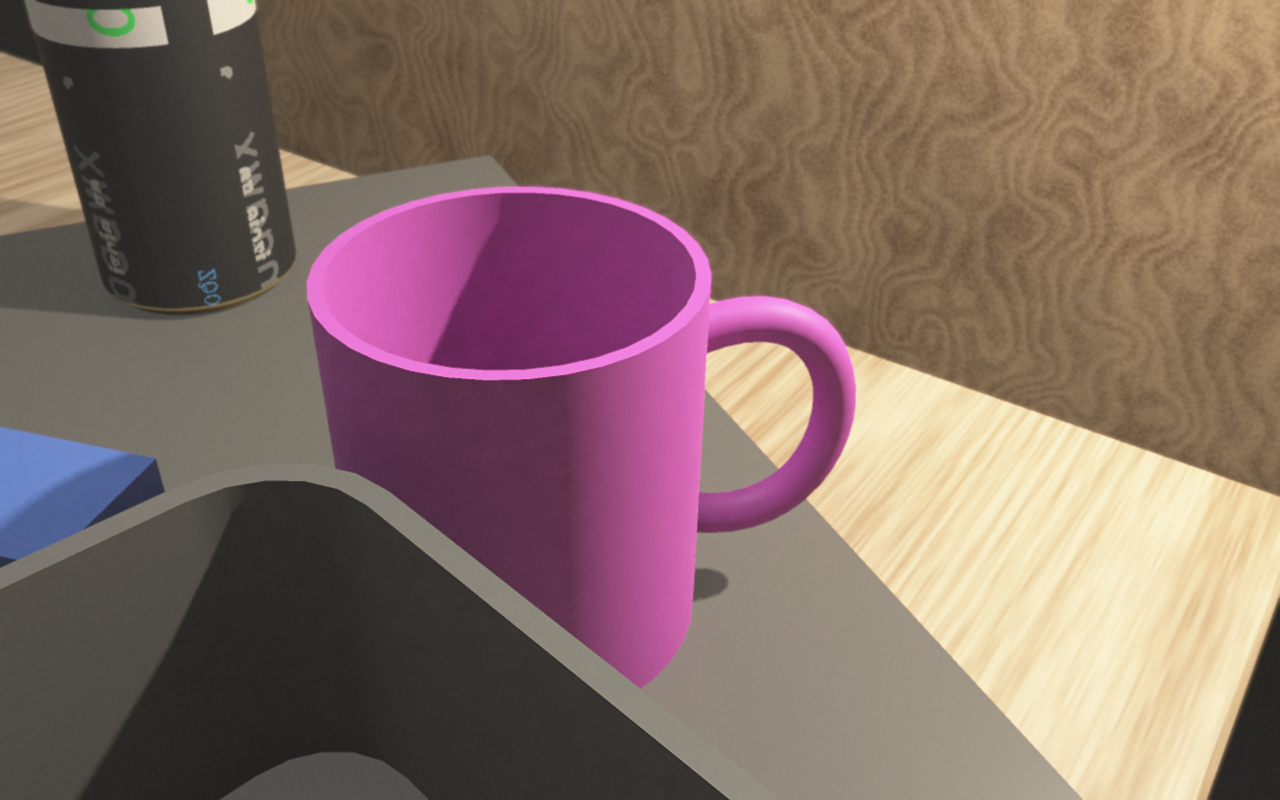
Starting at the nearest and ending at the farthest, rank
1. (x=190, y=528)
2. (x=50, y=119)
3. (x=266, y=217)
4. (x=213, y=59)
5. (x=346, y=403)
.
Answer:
(x=190, y=528), (x=346, y=403), (x=213, y=59), (x=266, y=217), (x=50, y=119)

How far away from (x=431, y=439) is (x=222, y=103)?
0.202 m

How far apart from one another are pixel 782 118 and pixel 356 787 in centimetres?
49.4

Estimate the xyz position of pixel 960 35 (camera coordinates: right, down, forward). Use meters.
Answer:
(0.156, -0.177, 0.574)

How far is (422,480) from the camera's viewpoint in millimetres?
223

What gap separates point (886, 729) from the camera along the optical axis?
0.259m

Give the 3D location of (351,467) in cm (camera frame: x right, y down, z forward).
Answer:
(-5.8, 1.3, 23.6)

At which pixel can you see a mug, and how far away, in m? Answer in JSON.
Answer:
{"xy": [563, 439], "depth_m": 0.216}

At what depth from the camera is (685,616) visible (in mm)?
276

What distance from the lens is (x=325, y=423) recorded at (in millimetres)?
349

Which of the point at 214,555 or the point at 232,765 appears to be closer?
the point at 214,555

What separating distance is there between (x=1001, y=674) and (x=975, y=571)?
0.035 metres

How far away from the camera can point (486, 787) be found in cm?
21.3

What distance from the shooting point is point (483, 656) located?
0.628 feet

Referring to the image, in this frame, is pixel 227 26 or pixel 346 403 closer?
pixel 346 403

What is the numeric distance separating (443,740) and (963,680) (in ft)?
0.400

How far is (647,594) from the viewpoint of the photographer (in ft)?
0.827

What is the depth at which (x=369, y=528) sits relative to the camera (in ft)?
0.671
